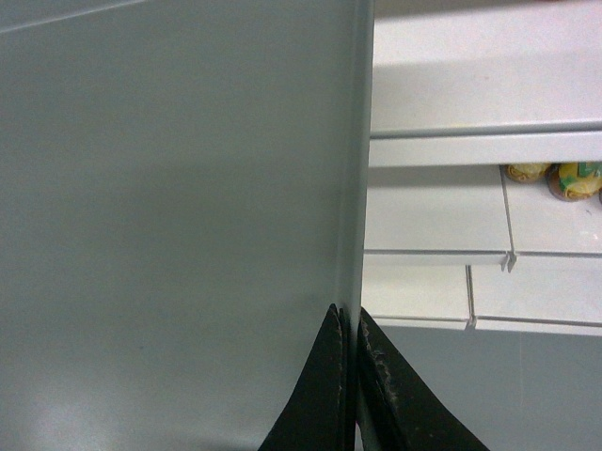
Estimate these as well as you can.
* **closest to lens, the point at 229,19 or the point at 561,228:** point at 229,19
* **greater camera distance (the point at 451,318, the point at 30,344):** point at 451,318
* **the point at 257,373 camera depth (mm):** 108
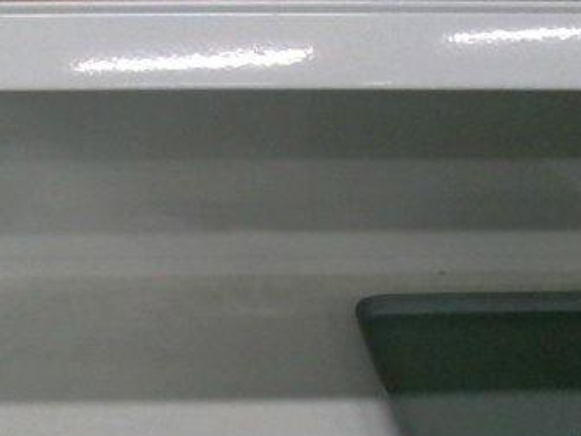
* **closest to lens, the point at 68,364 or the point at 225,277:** point at 68,364
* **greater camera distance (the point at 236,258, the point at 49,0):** point at 236,258
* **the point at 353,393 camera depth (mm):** 526
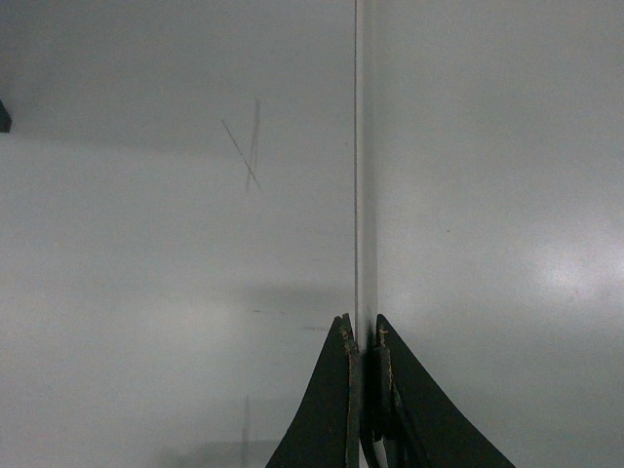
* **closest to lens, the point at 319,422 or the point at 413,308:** point at 319,422
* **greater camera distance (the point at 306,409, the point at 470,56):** point at 470,56
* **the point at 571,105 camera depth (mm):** 129
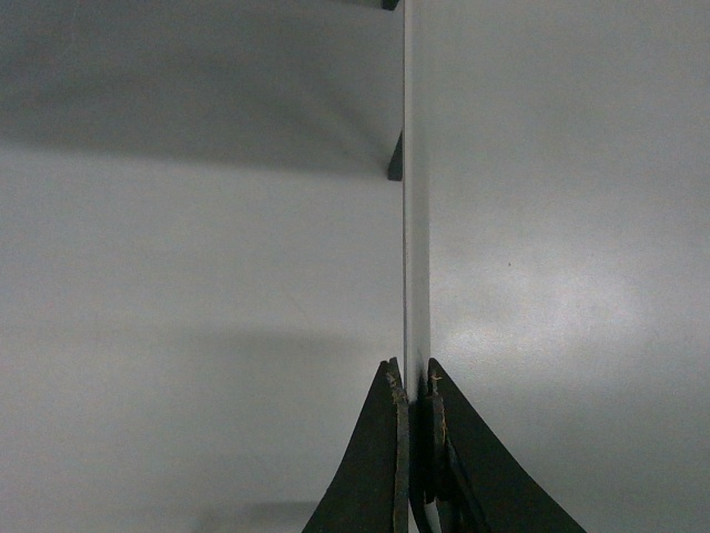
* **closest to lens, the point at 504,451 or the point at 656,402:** point at 504,451
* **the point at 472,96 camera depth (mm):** 123
